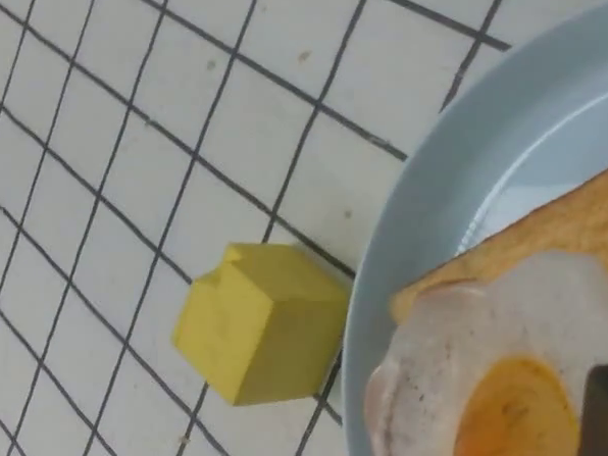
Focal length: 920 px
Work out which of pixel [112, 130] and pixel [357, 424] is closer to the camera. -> Pixel [357, 424]
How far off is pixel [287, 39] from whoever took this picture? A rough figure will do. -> 314 millimetres
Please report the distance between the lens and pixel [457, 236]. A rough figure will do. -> 253 millimetres
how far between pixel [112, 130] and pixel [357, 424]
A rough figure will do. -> 186 millimetres
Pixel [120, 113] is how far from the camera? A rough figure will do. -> 380 millimetres
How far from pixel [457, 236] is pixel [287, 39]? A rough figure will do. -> 102 millimetres
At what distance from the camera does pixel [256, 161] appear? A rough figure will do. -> 320 millimetres
